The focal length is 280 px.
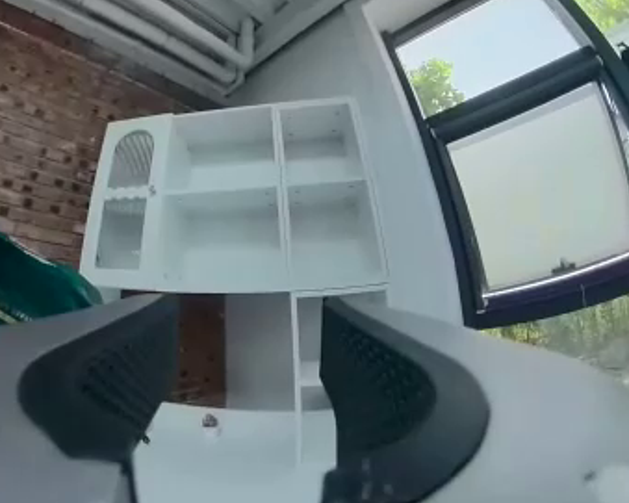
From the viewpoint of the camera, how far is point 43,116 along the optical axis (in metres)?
0.764

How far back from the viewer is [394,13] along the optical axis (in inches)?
47.08

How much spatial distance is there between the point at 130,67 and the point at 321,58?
1130 mm

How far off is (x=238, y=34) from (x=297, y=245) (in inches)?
58.64

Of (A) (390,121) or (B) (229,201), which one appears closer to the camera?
(B) (229,201)

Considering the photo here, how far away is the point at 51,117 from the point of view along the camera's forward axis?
0.794 meters

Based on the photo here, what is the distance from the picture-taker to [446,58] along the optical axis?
1.257 m

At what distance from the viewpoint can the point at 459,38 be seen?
120.3 cm

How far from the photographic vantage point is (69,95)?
85.4cm

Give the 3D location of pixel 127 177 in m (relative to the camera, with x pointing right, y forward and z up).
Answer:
(-0.657, 0.821, 0.231)

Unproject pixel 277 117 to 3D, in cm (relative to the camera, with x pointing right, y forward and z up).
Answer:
(-11.8, 89.5, 46.1)

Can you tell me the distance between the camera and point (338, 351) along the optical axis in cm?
10.2

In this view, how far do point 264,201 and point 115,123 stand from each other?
688 mm

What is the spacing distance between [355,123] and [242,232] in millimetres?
589

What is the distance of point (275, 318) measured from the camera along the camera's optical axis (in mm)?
1395

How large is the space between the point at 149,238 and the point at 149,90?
3.538 ft

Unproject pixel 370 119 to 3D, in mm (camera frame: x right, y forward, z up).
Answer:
(259, 1125, 545)

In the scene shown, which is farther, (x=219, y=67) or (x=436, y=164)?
(x=219, y=67)

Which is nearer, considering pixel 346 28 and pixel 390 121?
pixel 390 121

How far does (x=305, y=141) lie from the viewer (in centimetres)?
114.3

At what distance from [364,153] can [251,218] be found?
1.624 feet
